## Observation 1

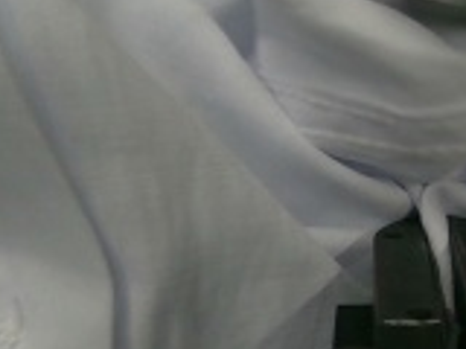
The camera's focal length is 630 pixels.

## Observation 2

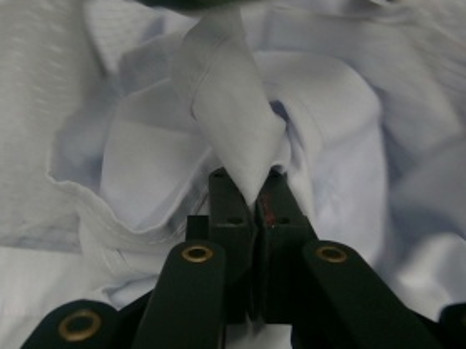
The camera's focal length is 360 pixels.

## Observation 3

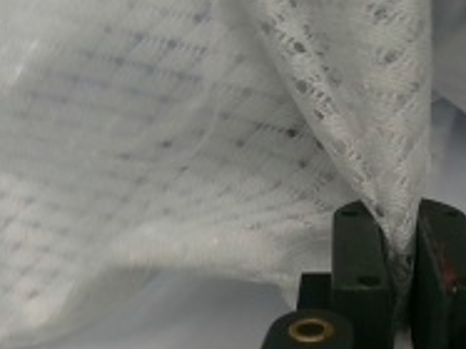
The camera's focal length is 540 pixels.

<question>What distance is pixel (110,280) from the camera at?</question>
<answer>15.8 centimeters</answer>
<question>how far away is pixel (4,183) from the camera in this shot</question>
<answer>16.7 centimeters</answer>
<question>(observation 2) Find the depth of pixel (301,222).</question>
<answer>7.8 centimeters</answer>
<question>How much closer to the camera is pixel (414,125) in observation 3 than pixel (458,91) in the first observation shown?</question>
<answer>2.8 centimeters</answer>
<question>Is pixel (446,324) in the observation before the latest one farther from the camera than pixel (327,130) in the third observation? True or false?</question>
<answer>False</answer>
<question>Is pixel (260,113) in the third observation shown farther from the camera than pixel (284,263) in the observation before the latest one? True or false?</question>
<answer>True</answer>
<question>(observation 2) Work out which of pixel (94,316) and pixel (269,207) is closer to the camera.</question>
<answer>Pixel (94,316)</answer>
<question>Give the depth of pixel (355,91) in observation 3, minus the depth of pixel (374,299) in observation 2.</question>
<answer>3.5 centimeters</answer>
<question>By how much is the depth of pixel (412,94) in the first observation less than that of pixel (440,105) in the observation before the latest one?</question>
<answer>4.2 centimeters</answer>
